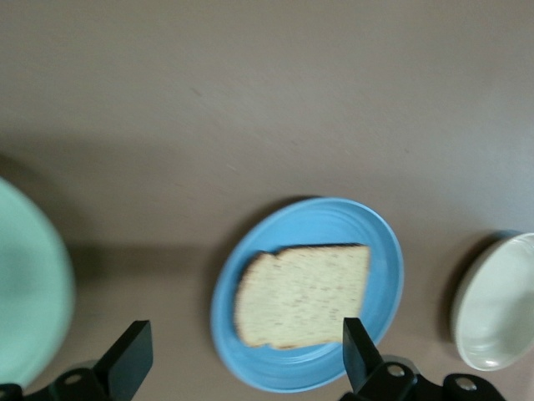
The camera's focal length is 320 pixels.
Query: if the hand moves 30 cm straight ahead, does it still fall short of the bread slice near (295, 296)
True or false?
Result: false
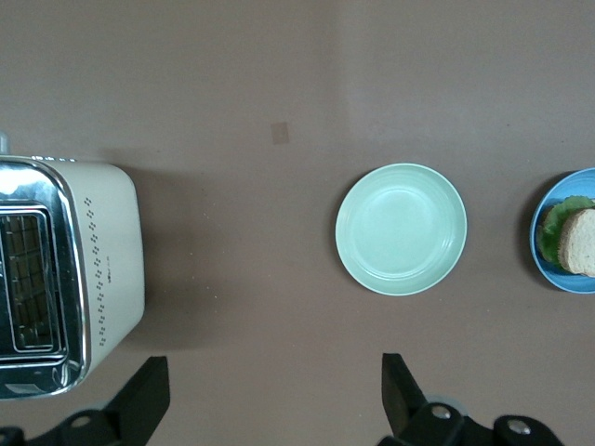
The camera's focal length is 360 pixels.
Query: if the hand moves 9 cm straight ahead, does it still fall short of the toaster near (72, 271)
True or false?
Result: true
